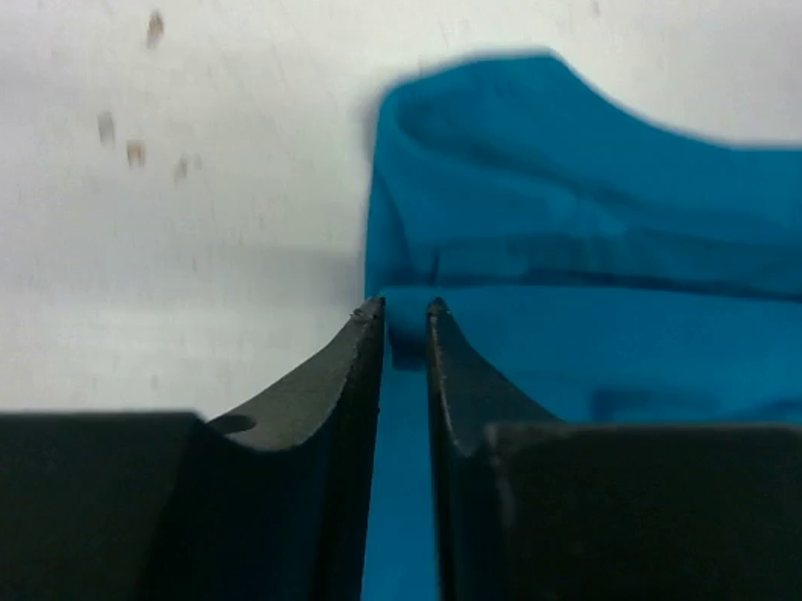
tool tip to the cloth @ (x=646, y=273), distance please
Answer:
Approximately 10.0 cm.
